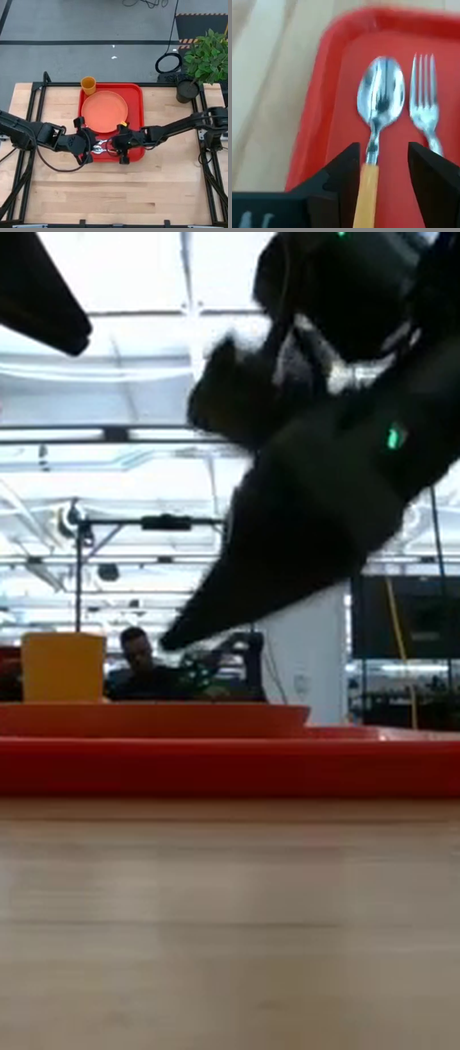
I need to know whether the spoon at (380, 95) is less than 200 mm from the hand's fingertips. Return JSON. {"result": true}
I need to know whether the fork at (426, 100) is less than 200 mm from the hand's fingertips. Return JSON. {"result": true}
